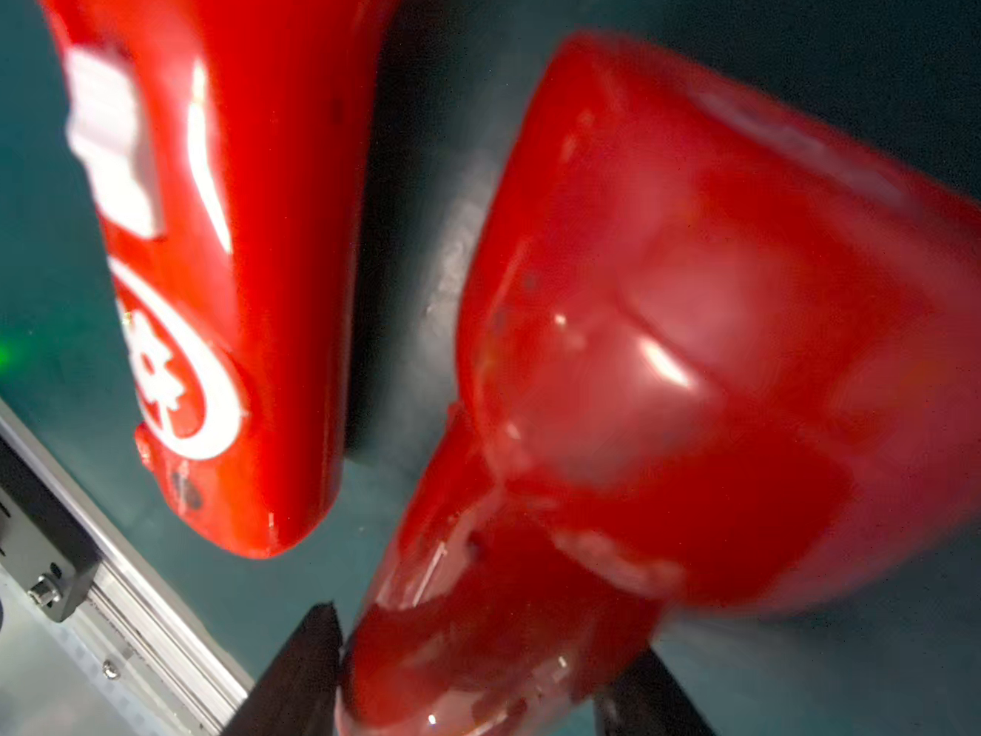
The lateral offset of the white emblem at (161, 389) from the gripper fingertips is 5 centimetres to the left.
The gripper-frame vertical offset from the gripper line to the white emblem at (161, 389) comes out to 5 centimetres up.
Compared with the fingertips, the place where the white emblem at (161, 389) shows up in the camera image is higher.
